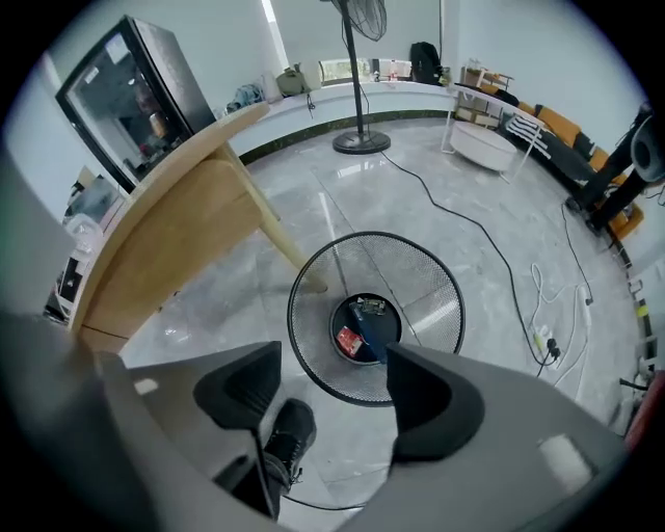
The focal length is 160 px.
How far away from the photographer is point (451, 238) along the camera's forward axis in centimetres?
50.6

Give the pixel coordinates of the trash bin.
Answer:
(416, 280)

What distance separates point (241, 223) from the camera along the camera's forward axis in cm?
19.5

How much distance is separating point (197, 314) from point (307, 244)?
55.2cm

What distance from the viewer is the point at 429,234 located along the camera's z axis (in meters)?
0.530

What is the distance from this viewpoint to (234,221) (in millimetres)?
186

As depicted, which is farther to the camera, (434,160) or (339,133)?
(339,133)

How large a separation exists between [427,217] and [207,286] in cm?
98.0

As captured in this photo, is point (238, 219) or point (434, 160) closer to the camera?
point (238, 219)

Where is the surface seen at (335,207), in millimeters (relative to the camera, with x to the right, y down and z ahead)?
(16, -261, 671)

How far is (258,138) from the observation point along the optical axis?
39.38 inches

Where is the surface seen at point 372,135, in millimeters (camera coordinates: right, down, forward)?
(299, -952, 930)

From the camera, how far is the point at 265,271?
566 millimetres

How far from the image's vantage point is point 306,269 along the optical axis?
0.230 meters

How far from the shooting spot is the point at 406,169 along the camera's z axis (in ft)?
2.417

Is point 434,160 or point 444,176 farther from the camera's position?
point 434,160

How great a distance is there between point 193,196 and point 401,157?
1.074 m

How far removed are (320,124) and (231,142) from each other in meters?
0.758
